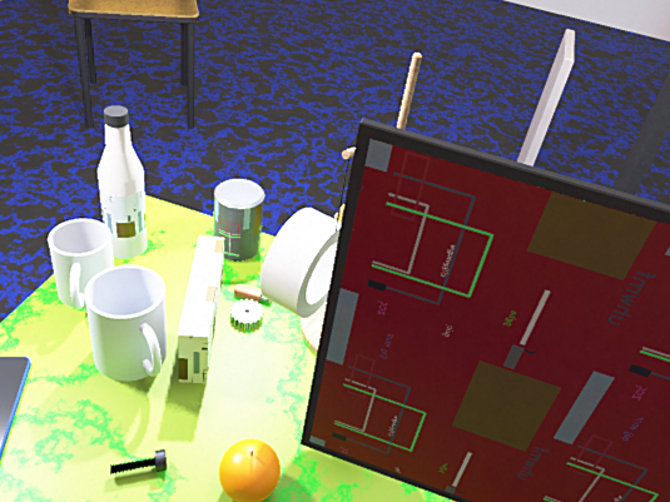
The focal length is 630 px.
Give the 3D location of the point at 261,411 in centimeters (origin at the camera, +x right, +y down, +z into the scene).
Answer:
(-9.1, 19.7, 78.1)

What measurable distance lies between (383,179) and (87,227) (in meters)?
0.585

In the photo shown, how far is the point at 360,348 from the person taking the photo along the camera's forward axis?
520mm

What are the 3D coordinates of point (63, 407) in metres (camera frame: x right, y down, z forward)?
(-0.318, 0.183, 0.748)

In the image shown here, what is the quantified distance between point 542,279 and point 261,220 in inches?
23.48

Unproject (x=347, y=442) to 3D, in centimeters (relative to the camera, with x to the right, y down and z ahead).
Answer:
(1.2, 18.0, 59.9)

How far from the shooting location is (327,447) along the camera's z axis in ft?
2.014

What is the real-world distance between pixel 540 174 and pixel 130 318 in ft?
1.663

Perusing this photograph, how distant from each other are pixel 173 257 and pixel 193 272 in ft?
0.530

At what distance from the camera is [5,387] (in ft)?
2.454

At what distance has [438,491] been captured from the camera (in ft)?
1.969

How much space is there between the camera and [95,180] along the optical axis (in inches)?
86.12

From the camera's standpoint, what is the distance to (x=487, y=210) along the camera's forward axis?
408 mm

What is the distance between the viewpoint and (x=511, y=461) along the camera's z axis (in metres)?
0.543

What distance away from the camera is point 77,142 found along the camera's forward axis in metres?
2.354

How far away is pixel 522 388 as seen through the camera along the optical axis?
0.489 m
